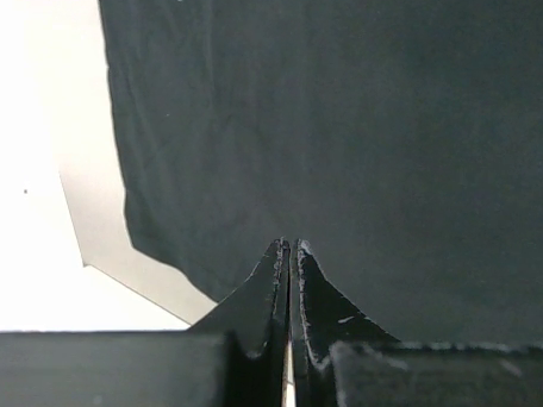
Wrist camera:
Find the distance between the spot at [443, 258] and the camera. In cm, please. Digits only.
22.3

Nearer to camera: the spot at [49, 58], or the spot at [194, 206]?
spot at [194, 206]

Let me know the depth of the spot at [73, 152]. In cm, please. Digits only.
46.3

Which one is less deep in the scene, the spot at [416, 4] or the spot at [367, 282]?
spot at [416, 4]

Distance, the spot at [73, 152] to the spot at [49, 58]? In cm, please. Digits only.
9.1

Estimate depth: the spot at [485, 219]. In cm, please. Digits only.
20.1

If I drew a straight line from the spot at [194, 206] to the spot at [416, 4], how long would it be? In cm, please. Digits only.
21.6

